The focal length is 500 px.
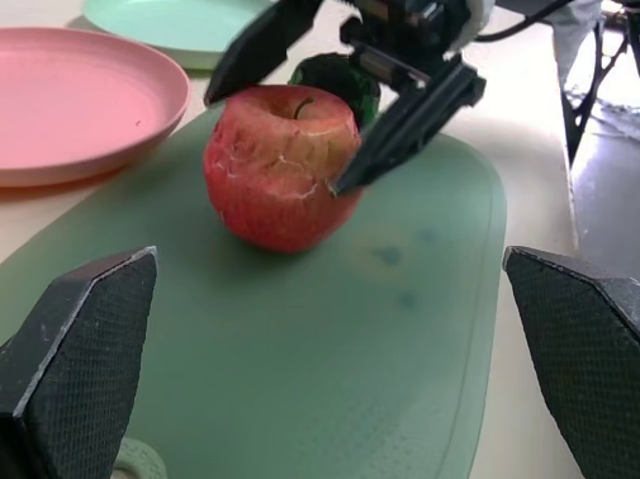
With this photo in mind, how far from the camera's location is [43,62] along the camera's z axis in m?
0.346

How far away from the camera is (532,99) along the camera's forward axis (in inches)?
17.72

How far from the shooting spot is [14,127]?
0.941ft

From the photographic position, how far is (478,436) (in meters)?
0.191

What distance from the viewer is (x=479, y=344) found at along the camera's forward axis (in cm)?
22.5

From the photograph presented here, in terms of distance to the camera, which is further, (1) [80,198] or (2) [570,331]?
(1) [80,198]

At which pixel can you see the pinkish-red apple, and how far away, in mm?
[280,169], 204 mm

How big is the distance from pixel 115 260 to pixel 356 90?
0.707ft

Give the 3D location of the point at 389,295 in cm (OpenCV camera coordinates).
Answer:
(3.2, 2.6, 23.8)

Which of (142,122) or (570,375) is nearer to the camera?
(570,375)

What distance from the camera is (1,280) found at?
21.0cm

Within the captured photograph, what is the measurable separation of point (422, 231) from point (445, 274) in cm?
3.2

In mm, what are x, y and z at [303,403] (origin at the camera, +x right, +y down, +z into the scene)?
(-6, 62, 190)

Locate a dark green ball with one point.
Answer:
(340, 84)

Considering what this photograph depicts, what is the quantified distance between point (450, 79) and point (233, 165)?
0.306 feet

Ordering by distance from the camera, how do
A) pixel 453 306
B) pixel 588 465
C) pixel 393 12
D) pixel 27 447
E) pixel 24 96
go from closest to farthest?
pixel 27 447, pixel 588 465, pixel 393 12, pixel 453 306, pixel 24 96

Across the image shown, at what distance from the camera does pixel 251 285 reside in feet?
0.755

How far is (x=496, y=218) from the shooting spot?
0.299 meters

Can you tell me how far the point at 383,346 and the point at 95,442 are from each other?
6.20 inches
